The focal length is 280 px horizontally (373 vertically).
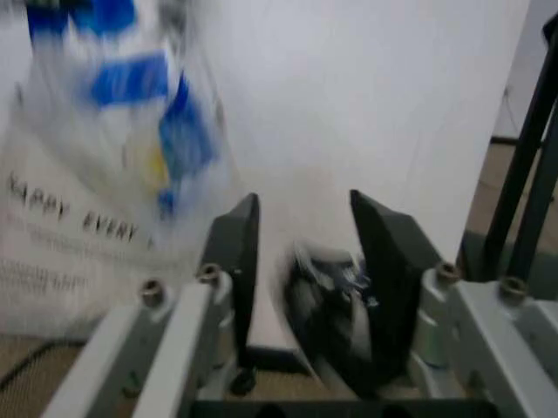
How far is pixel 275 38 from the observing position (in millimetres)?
440

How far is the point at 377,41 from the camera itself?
0.432m

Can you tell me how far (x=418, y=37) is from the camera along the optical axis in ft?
1.399

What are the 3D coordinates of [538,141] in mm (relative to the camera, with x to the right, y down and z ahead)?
(784, -155, 832)

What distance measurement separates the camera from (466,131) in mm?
463

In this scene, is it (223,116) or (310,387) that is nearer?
(223,116)

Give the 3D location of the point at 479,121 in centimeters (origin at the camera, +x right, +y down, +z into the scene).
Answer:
(33.5, -11.0, 45.7)

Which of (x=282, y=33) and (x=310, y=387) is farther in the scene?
(x=310, y=387)

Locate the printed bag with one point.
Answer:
[96, 175]

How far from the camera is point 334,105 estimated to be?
46.4 centimetres

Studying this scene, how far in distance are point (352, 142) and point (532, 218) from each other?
0.641 meters

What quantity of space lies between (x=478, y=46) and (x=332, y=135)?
238mm

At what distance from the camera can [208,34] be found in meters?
0.442

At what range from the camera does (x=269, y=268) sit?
22.21 inches

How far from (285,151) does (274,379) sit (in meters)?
0.382

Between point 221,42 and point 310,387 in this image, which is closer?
point 221,42

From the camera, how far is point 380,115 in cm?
46.4

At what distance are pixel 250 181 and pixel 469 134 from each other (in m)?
0.374
